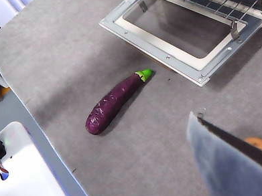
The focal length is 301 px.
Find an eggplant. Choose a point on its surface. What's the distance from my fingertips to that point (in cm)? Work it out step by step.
Where the fingertips would meet: pixel (88, 122), depth ≈ 13.4 cm
Eggplant: pixel (115, 100), depth ≈ 56.1 cm
Ahead = object depth - fingertip depth = 56.1 - 13.4 = 42.7 cm
Right of the fingertips ≈ 5.1 cm
Down from the fingertips ≈ 4.1 cm
Straight-line distance = sqrt(ahead^2 + right^2 + down^2) = sqrt(42.7^2 + 5.1^2 + 4.1^2) = 43.2 cm
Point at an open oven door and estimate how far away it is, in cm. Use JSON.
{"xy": [177, 35], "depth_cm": 63.0}
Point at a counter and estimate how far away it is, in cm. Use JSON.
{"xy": [69, 65], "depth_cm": 71.6}
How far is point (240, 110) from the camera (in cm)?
48.9
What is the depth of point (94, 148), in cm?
56.3
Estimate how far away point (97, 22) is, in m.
0.76
